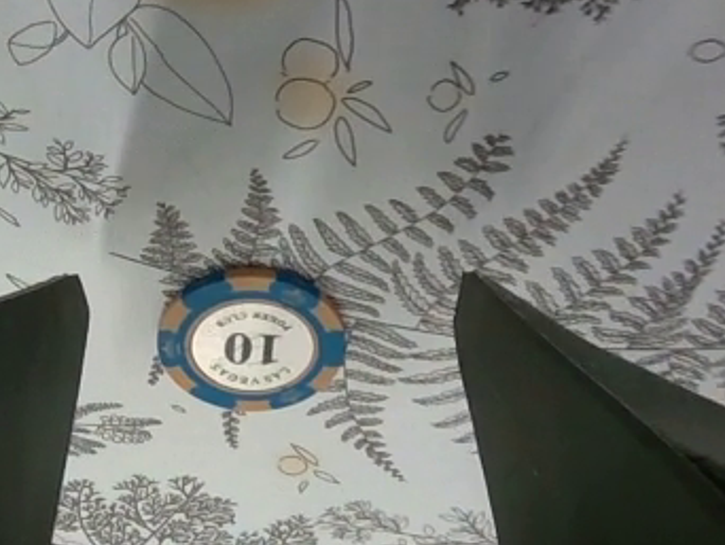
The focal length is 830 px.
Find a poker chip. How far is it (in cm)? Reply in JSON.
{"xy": [253, 336], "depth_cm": 17.5}
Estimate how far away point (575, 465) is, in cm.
9.1
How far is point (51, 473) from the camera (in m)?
0.124
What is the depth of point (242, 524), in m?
0.217
